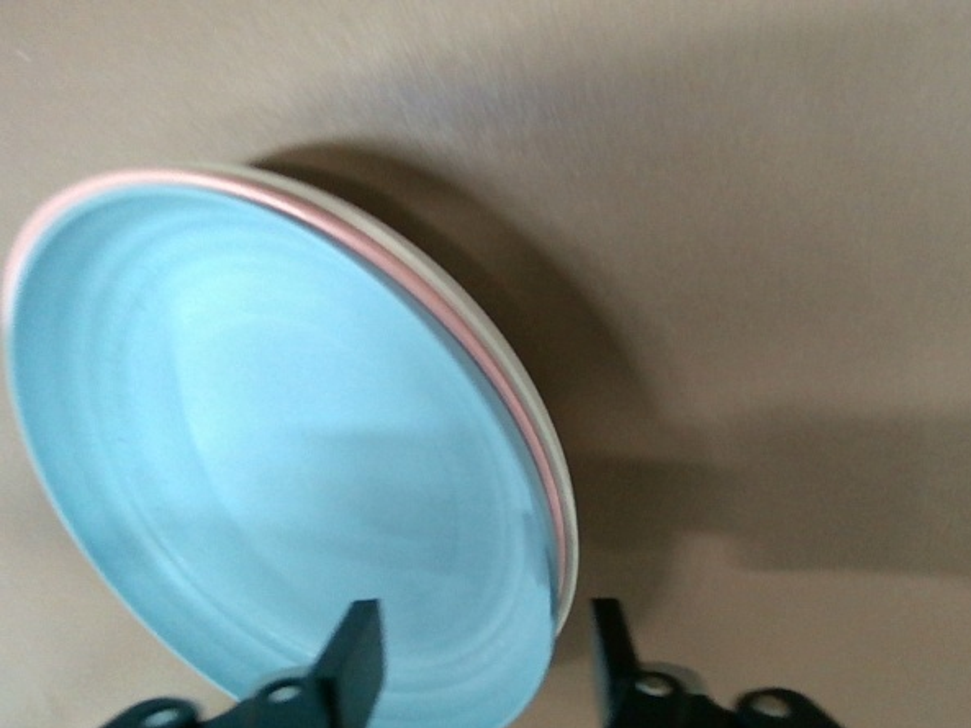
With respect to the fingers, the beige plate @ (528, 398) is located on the right.
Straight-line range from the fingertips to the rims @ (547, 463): five centimetres.
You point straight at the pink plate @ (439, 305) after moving one centimetre to the left and eight centimetres up.
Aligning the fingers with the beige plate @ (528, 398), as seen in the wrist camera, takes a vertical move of six centimetres up.
